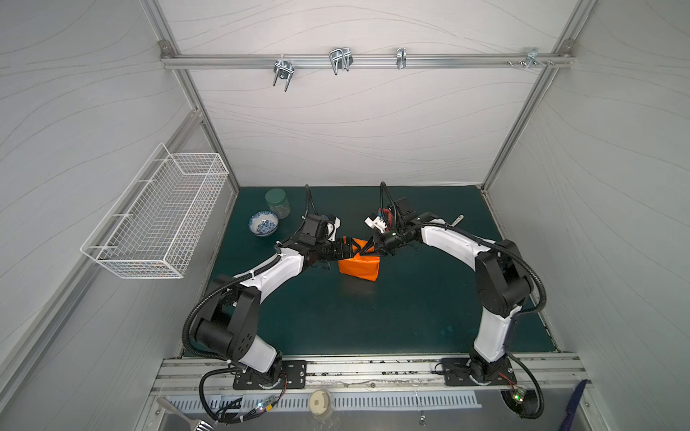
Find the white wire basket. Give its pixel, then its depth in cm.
(146, 231), 68.2 cm
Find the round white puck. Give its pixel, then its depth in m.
(319, 399), 0.620 m
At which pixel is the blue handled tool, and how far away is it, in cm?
(570, 409), 70.3 cm
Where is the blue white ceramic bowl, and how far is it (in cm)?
(263, 223), 109.5 cm
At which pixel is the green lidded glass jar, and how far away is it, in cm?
(276, 199), 105.6 cm
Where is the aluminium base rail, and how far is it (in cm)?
(173, 376), 76.0 cm
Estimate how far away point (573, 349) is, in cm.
80.2
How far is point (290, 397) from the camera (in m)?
0.716
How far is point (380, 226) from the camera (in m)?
0.850
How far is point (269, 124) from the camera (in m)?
1.027
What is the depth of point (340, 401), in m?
0.714
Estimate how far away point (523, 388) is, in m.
0.730
